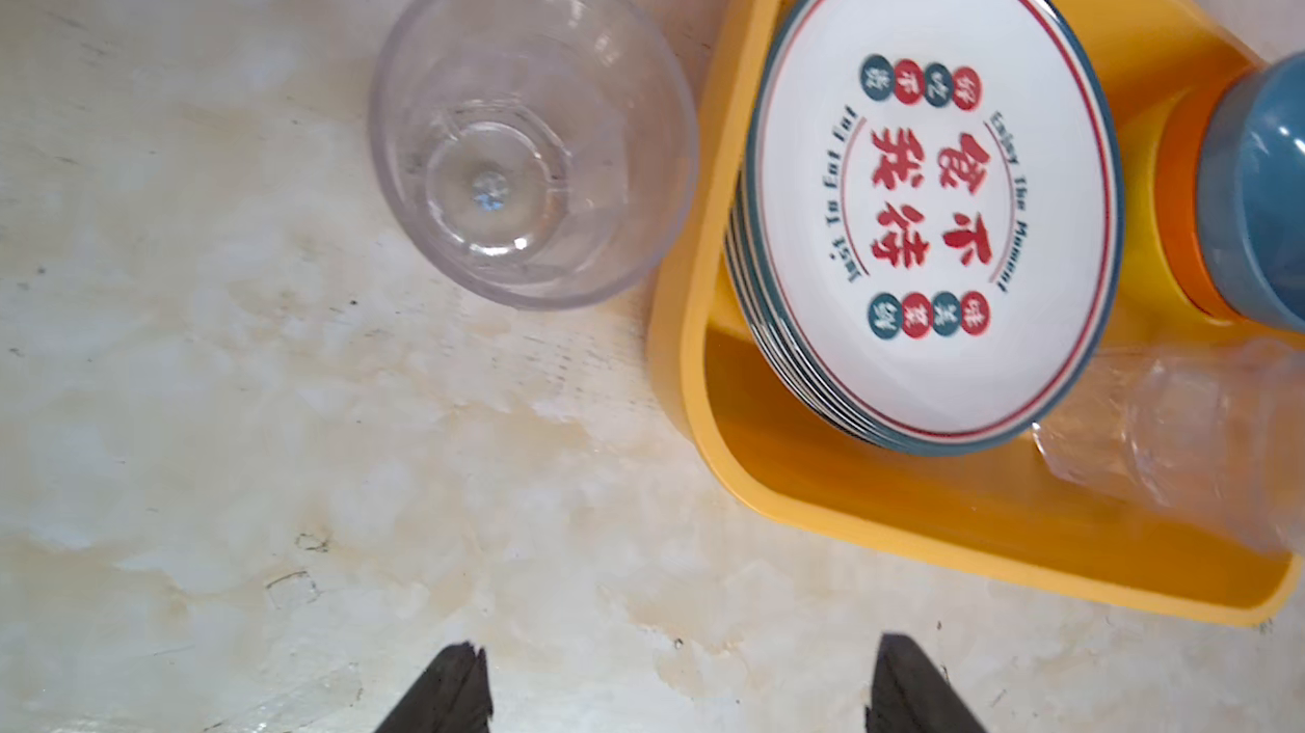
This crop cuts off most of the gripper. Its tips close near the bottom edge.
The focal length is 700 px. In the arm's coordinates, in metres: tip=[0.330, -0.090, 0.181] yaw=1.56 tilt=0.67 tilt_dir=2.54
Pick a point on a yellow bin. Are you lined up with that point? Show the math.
Yellow bin: at (688, 360)
Going straight down, the gripper lands at: (470, 474)
Error right in the picture ≈ 0.052 m
Error up in the picture ≈ 0.040 m
Picture right, in the arm's axes = (cos(yaw), sin(yaw)) = (cos(1.56), sin(1.56)) = (0.011, 1.000)
Picture up, in the arm's axes = (-sin(yaw), cos(yaw)) = (-1.000, 0.011)
Move = error right × picture right + error up × picture up = 0.052 × (0.011, 1.000) + 0.040 × (-1.000, 0.011) = (-0.039, 0.052) m
New position = tip + move = (0.330, -0.090) + (-0.039, 0.052) = (0.291, -0.038) m
Length of the move = √((-0.039)² + 0.052²) = 0.065 m
Lined up (within 0.02 m)? 0.065 ≥ 0.02, so no
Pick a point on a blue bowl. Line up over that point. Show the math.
Blue bowl: at (1303, 189)
Going straight down, the gripper lands at: (470, 474)
Error right in the picture ≈ 0.379 m
Error up in the picture ≈ 0.112 m
Picture right, in the arm's axes = (cos(yaw), sin(yaw)) = (cos(1.56), sin(1.56)) = (0.011, 1.000)
Picture up, in the arm's axes = (-sin(yaw), cos(yaw)) = (-1.000, 0.011)
Move = error right × picture right + error up × picture up = 0.379 × (0.011, 1.000) + 0.112 × (-1.000, 0.011) = (-0.108, 0.380) m
New position = tip + move = (0.330, -0.090) + (-0.108, 0.380) = (0.222, 0.290) m
Length of the move = √((-0.108)² + 0.380²) = 0.395 m
Lined up to begin with (within 0.02 m)? 0.395 ≥ 0.02, so no
